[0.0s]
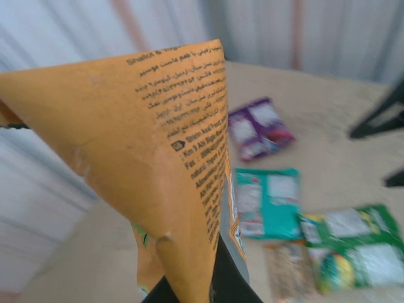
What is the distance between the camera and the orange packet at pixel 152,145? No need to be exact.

Its depth is about 5 cm.

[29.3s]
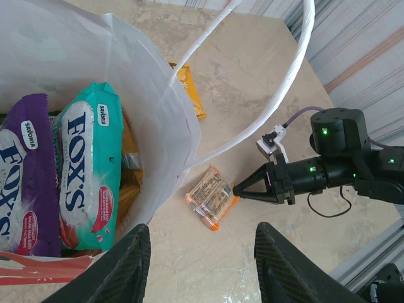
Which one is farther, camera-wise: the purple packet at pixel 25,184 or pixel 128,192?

Pixel 128,192 is the farther one.

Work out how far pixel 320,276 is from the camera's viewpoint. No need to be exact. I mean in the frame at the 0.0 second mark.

39 cm, roughly.

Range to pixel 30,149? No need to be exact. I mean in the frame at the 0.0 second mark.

That's 48 cm.

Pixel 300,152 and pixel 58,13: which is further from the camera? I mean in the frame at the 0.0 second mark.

I'd go with pixel 300,152.

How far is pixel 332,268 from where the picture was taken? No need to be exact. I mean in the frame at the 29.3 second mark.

Estimated at 48 cm.

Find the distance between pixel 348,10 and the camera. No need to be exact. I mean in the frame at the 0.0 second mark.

Looks like 59 cm.

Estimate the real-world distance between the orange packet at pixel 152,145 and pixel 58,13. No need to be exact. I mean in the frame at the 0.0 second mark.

About 53 cm, straight-line.

